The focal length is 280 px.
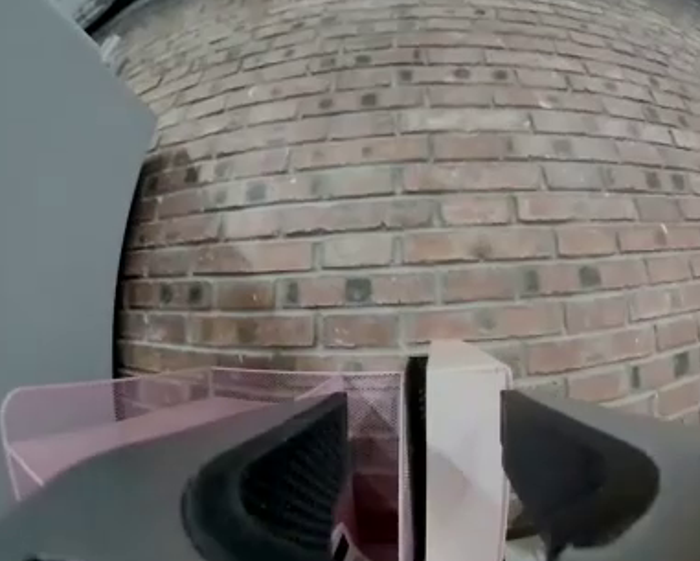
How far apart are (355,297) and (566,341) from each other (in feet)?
1.058

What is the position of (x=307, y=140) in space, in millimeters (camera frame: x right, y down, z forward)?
(-84, -249, 475)

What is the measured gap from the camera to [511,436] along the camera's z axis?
2.90 inches

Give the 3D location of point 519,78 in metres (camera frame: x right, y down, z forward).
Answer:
(0.313, -0.403, 0.394)

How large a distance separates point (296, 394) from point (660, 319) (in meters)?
0.601

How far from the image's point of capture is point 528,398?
6.8 cm

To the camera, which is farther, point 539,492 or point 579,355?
point 579,355

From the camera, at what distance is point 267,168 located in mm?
485

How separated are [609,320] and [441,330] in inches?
10.59

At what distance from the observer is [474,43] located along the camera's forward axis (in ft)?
1.406

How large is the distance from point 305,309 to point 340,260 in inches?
3.59

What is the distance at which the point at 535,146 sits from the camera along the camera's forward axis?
371 millimetres

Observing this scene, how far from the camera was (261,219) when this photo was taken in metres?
0.470

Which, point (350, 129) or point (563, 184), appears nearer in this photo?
point (563, 184)

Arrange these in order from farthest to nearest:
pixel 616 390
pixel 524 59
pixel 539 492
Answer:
pixel 524 59, pixel 616 390, pixel 539 492

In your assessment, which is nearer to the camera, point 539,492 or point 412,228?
point 539,492

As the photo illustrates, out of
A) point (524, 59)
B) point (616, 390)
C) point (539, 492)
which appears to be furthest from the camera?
point (524, 59)

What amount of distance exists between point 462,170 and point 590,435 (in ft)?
1.423

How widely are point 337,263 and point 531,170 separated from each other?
354mm

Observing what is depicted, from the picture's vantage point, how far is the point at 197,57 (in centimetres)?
61.7

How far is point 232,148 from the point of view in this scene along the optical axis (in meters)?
0.515

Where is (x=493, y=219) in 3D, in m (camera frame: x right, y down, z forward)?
(0.214, -0.092, 0.374)

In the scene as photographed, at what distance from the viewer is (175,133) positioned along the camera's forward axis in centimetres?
57.0
